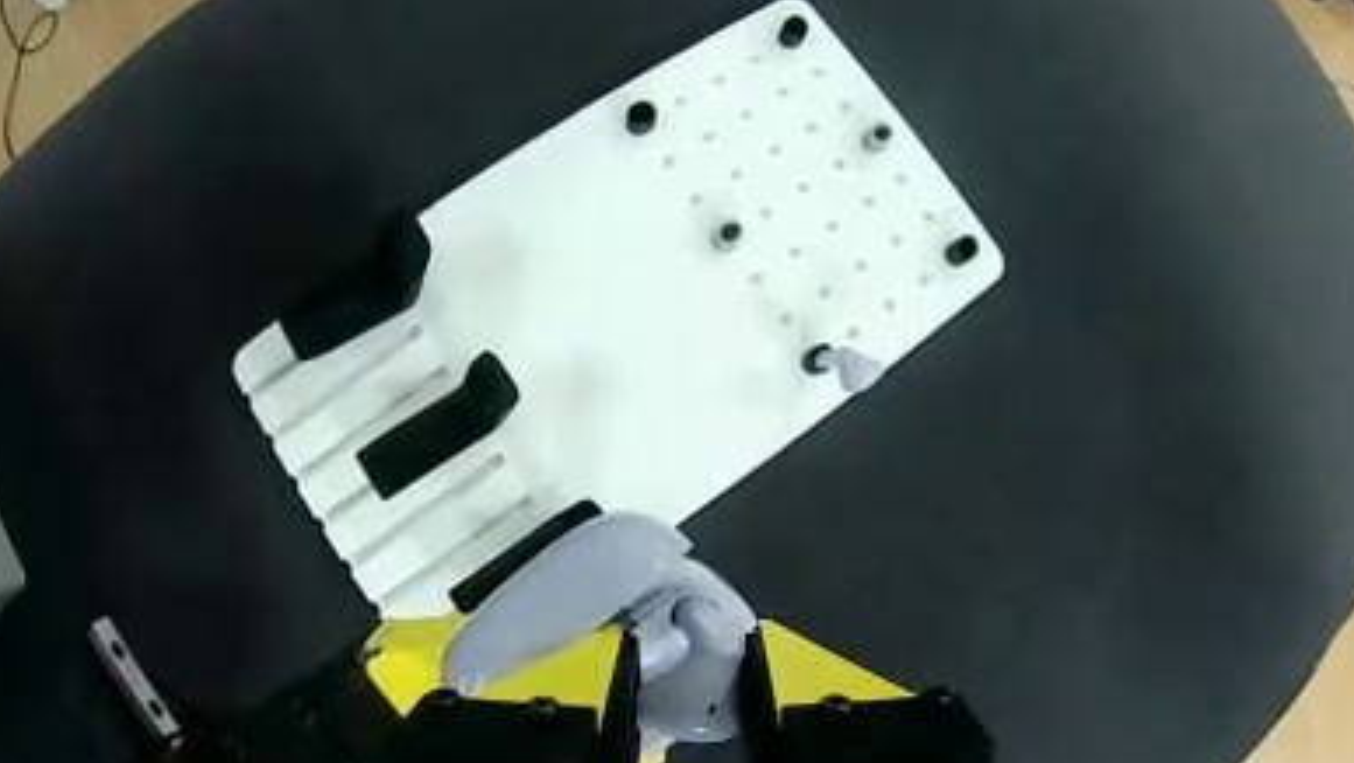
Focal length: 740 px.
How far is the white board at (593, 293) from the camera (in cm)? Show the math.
Real size ≈ 15.8 cm
Edges: (503, 162), (727, 488)
Size in the image = sqrt((727 - 503)^2 + (488 - 162)^2) = 396 px
Depth = focal length * real size / size in the image = 740 * 15.8 / 396 = 29.5 cm
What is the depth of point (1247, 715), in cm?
31.4
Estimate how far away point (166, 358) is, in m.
0.261
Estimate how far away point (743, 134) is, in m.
0.299
